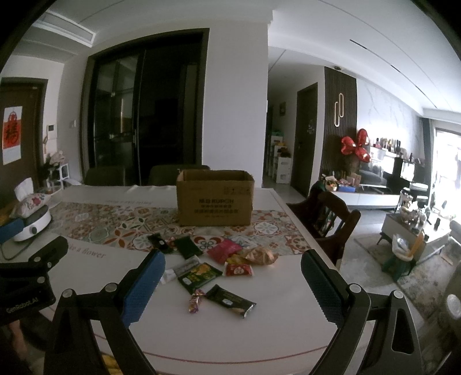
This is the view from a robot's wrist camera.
Order the black bar at [230, 301] and the pink pouch at [224, 250] by distance to the camera: which is closest?
Options: the black bar | the pink pouch
Answer: the black bar
Order the green packet at [199, 275] and the wooden chair at [328, 222] by distance to the camera: which is closest?
Options: the wooden chair | the green packet
Answer: the green packet
Order the foil candy at [196, 301] and the open cardboard box at [215, 197] by distance to the camera: which is closest?
Options: the open cardboard box | the foil candy
Answer: the foil candy
Order the dark green pack at [187, 247] and the red packet at [238, 270] by distance to the camera: which is closest?
Options: the dark green pack | the red packet
Answer: the red packet
